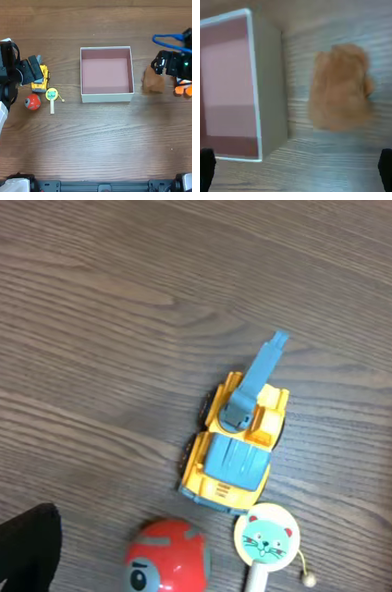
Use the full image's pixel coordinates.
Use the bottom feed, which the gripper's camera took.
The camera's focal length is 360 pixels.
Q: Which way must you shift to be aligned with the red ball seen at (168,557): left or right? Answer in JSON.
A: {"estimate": "left"}
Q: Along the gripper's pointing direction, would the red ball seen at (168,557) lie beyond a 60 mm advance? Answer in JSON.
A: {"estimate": true}
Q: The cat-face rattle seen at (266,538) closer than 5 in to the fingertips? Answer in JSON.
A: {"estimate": false}
